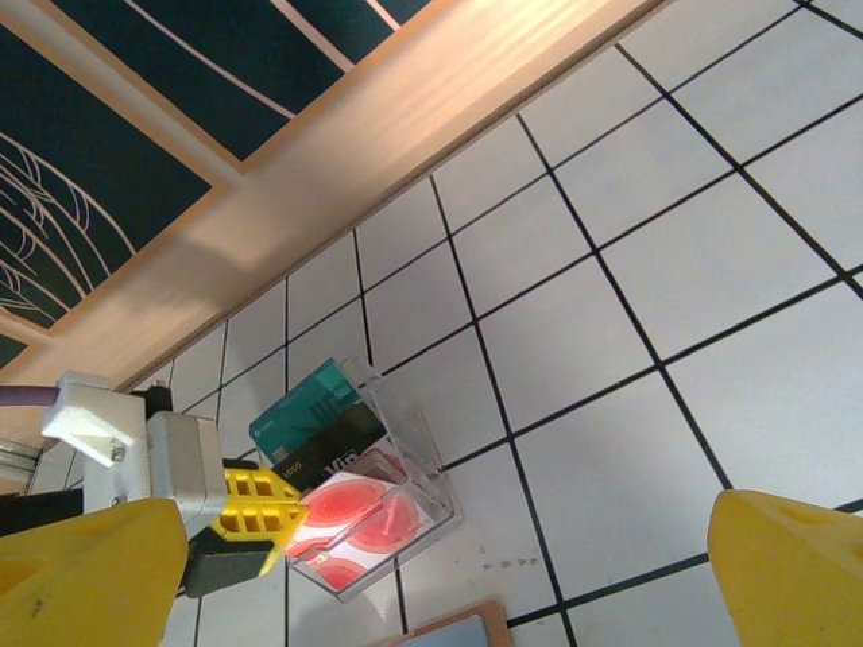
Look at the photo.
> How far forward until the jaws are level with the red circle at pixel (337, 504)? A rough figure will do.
7 inches
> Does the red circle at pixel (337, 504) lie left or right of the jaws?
left
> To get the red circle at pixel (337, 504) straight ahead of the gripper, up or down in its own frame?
down
